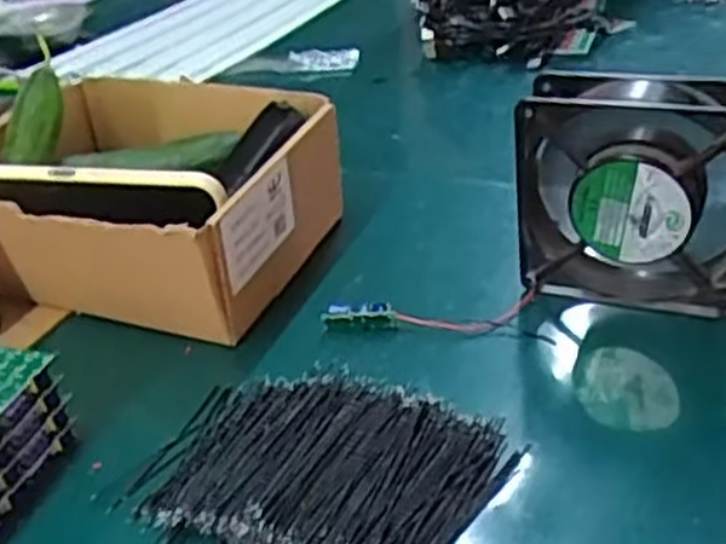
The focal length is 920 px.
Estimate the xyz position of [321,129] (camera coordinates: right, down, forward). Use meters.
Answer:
(-0.027, -0.090, 0.582)

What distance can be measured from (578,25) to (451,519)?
1.933 ft

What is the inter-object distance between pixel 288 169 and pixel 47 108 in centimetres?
17.7

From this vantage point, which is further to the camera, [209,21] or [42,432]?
[209,21]

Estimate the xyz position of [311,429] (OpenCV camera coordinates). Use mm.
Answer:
(-24, 74, 431)

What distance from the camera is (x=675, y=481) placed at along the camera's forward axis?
1.320 feet

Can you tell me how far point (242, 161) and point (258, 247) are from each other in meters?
0.11

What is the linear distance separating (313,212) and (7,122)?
0.21m

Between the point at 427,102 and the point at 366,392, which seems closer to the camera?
the point at 366,392

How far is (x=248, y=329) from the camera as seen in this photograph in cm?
53.0

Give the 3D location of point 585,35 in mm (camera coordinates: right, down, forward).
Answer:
(207, -221, 860)

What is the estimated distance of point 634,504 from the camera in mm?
393

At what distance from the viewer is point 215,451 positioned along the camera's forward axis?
1.428ft

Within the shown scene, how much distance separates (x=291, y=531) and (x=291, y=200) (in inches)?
8.74

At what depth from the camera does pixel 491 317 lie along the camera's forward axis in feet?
1.67

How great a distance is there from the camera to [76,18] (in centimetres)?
103.5

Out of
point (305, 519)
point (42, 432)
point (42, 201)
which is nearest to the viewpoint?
point (305, 519)

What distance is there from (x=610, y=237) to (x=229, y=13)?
76.2cm

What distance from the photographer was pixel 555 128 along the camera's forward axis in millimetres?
468

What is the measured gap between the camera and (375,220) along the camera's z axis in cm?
62.1

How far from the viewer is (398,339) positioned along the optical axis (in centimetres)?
51.0

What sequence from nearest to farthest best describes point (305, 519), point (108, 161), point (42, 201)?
point (305, 519)
point (42, 201)
point (108, 161)

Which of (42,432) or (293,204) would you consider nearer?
(42,432)
